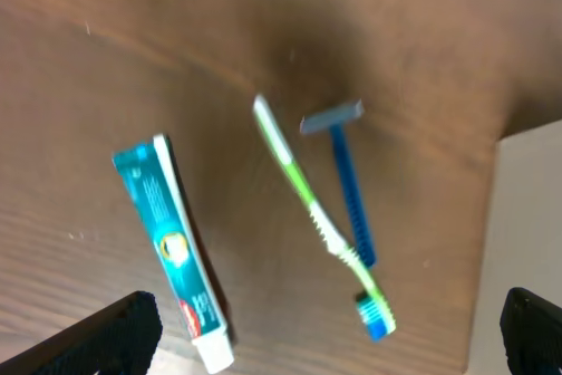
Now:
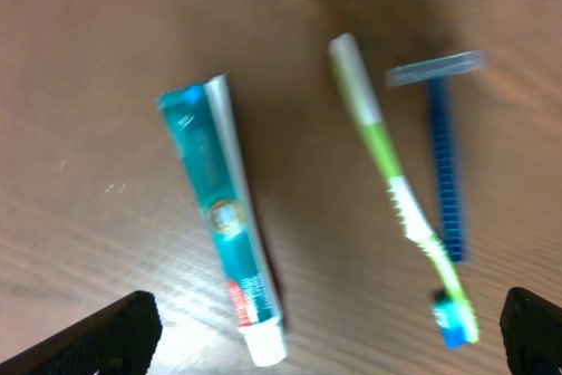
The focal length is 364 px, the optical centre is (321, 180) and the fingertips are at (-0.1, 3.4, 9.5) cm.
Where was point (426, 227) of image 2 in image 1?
[341, 240]
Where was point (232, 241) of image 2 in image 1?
[180, 267]
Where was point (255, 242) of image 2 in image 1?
[200, 267]
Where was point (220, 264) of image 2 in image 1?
[171, 289]
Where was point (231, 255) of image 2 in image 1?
[180, 278]
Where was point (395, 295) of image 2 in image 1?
[324, 301]
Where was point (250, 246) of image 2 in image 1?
[195, 269]
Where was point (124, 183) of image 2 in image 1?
[83, 232]
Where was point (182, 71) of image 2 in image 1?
[132, 136]
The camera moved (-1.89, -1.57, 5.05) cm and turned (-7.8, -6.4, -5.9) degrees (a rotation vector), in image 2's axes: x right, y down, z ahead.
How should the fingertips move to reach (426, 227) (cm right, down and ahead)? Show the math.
Match in image 1: (341, 240)
Lens distortion: small
Corrected for the turn = (341, 240) rotated by (7.8, 6.4, 5.9) degrees = (378, 194)
Parallax in x = 378 - 426 = -48 px
Pixels from centre = 378 - 321 = 57 px
Depth = (focal length * move right - pixels from centre * move ahead) / parallax = (364 * (-1.89) - 57 * 5.05) / (-48) = (-687.96 - 287.85) / (-48) = -975.81 / (-48) = 20.3 cm
Right of the camera = (x - centre x) * depth / focal length = (426 - 321) * 20.3 / 364 = 5.9 cm
Down from the camera = (y - centre y) * depth / focal length = (227 - 180) * 20.3 / 364 = 2.6 cm
From the fingertips = (right, down, depth) - fingertips = (5.9, 2.6, 20.3) - (-0.1, 3.4, 9.5) = (6.0, -0.8, 10.8) cm
Between the fingers? no
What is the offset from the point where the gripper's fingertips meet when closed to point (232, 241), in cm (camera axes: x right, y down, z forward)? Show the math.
Match in image 1: (180, 267)
Lens distortion: small
Corrected for the turn = (180, 267) rotated by (7.8, 6.4, 5.9) degrees = (222, 202)
Parallax in y = 202 - 241 = -39 px
Pixels from centre = 202 - 180 = 22 px
Depth = (focal length * move down - pixels from centre * move ahead) / parallax = (364 * (-1.57) - 22 * 5.05) / (-39) = (-571.48 - 111.1) / (-39) = -682.58 / (-39) = 17.5 cm
Right of the camera = (x - centre x) * depth / focal length = (232 - 321) * 17.5 / 364 = -4.3 cm
Down from the camera = (y - centre y) * depth / focal length = (241 - 180) * 17.5 / 364 = 2.9 cm
From the fingertips = (right, down, depth) - fingertips = (-4.3, 2.9, 17.5) - (-0.1, 3.4, 9.5) = (-4.2, -0.5, 8.0) cm
Between the fingers? no
